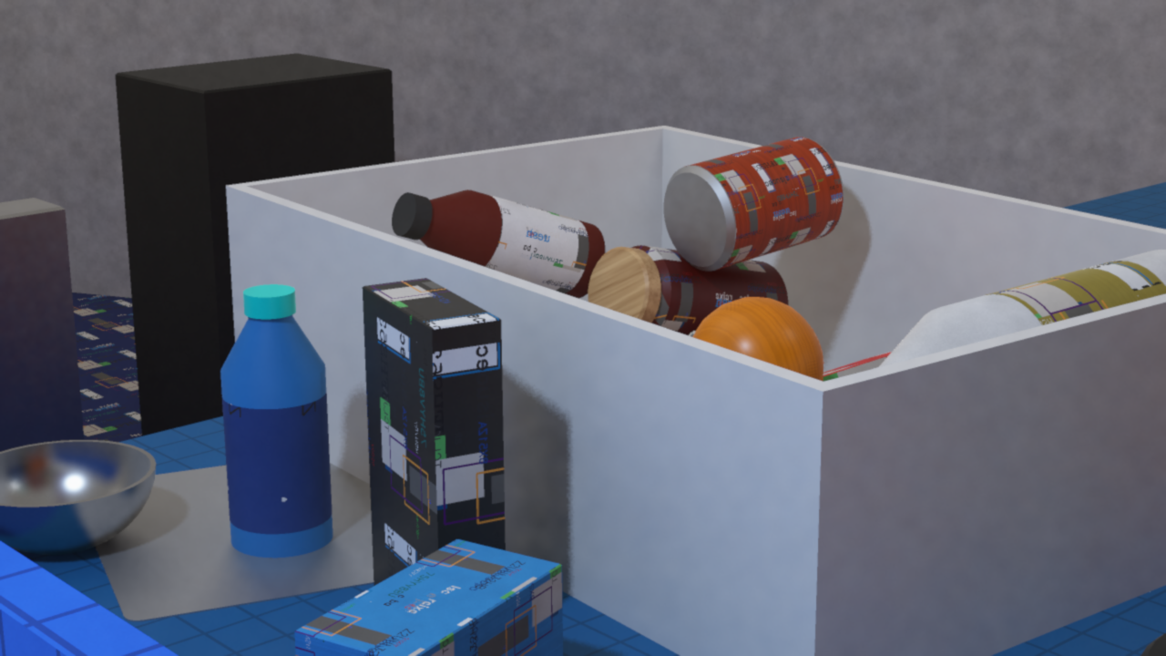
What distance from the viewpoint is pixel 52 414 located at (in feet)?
8.64

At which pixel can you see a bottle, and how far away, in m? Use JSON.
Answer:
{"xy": [276, 432], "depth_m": 1.074}

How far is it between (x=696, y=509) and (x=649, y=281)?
345mm

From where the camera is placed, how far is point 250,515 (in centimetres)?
109.1

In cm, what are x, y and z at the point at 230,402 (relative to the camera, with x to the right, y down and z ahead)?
(-20.5, 4.3, 107.9)

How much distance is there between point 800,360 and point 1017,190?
326.4 cm

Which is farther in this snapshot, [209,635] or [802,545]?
[209,635]

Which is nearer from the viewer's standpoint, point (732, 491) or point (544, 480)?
point (732, 491)

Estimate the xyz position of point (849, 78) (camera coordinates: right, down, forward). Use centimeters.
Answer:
(60.3, -56.4, 420.2)

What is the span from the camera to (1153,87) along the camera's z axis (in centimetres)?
398.5

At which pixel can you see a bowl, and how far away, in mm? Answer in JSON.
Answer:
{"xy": [66, 483], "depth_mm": 1163}

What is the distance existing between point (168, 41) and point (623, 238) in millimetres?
3489

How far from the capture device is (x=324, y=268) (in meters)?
1.21

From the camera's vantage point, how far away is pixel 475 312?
3.112ft

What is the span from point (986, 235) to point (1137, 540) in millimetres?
301

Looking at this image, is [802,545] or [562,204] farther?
[562,204]

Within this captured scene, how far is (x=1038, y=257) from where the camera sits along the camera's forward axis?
1232mm

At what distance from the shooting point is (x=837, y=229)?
1380mm

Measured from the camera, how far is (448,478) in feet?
3.11
